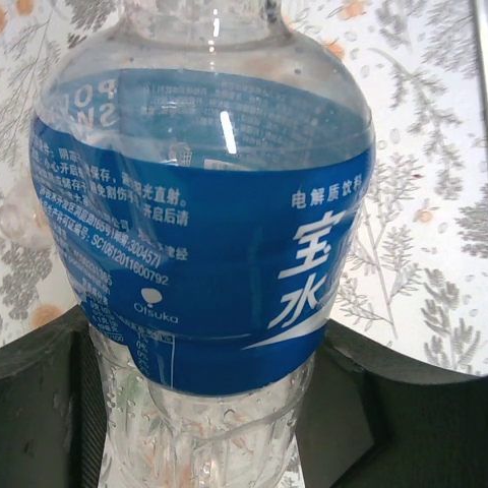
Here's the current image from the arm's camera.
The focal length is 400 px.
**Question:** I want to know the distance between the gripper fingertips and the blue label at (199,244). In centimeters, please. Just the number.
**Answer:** 9.2

